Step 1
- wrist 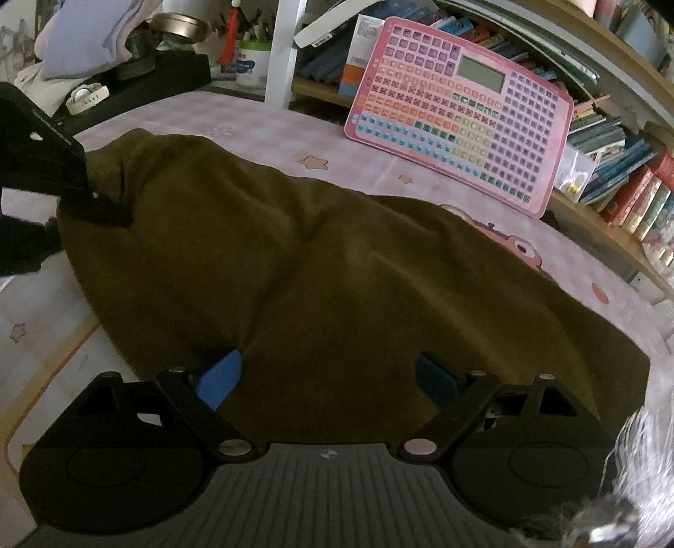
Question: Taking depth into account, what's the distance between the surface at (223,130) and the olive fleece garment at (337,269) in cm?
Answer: ~30.3 centimeters

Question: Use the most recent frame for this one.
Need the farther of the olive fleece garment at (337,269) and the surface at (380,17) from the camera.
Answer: the surface at (380,17)

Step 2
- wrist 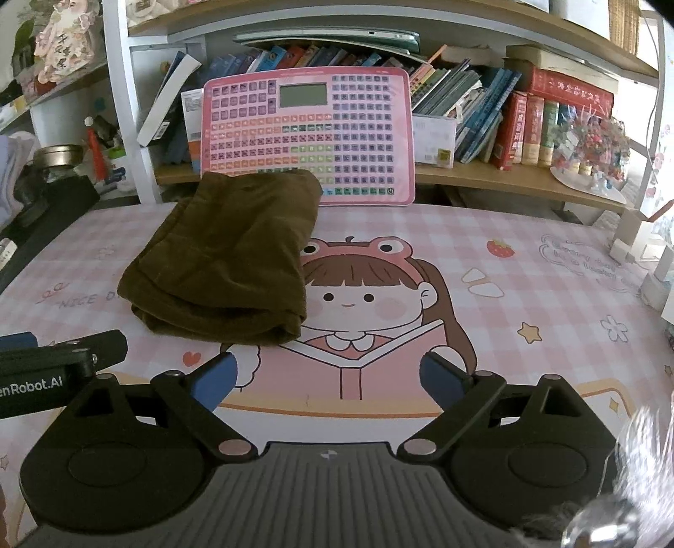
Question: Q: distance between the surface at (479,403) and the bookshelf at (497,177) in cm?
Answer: ~48.0 centimeters

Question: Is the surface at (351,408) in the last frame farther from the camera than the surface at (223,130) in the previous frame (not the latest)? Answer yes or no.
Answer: no

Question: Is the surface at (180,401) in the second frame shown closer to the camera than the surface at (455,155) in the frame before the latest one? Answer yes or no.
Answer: yes

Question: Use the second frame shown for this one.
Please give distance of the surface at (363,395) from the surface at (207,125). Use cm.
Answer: ~42.5 centimeters

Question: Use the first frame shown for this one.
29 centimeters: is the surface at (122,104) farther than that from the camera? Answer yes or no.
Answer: yes

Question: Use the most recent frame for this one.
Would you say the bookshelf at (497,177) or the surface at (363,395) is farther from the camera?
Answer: the bookshelf at (497,177)

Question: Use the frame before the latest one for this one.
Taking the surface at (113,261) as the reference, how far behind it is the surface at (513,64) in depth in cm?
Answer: ~16.1 centimeters

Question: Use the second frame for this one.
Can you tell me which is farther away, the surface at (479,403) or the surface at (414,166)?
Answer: the surface at (414,166)

